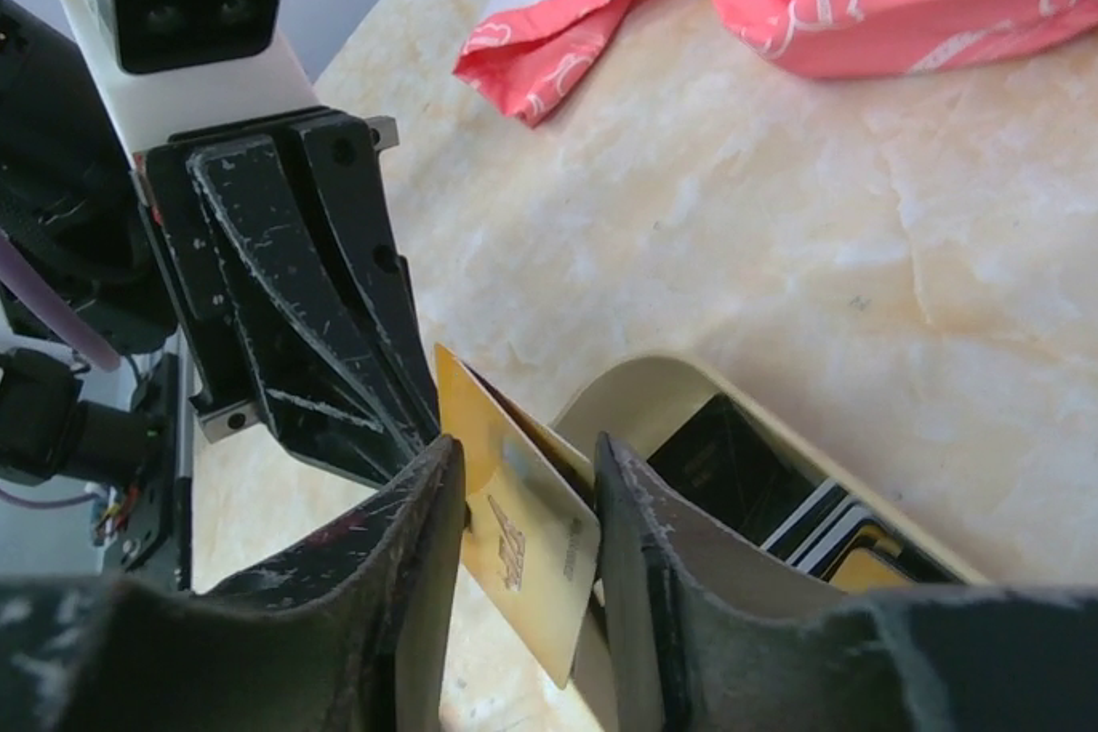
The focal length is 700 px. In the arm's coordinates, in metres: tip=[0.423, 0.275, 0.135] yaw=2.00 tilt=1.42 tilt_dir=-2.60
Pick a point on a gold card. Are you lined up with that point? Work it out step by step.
Gold card: pixel (533, 530)
Where the gripper would land if it went straight down: (531, 448)
Offset right in the picture ~ -0.013 m
Offset up in the picture ~ -0.013 m
Picture right, in the arm's axes = (cos(yaw), sin(yaw)) = (cos(2.00), sin(2.00)) = (-0.416, 0.909)
Picture up, in the arm's axes = (-sin(yaw), cos(yaw)) = (-0.909, -0.416)
Move = offset right * picture right + offset up * picture up = -0.013 * (-0.416, 0.909) + (-0.013) * (-0.909, -0.416) = (0.017, -0.006) m
Goal = tip + move = (0.423, 0.275) + (0.017, -0.006) = (0.440, 0.269) m
Distance to move = sqrt(0.017**2 + (-0.006)**2) = 0.018 m
Lined up (within 0.02 m)? 0.018 < 0.02, so yes
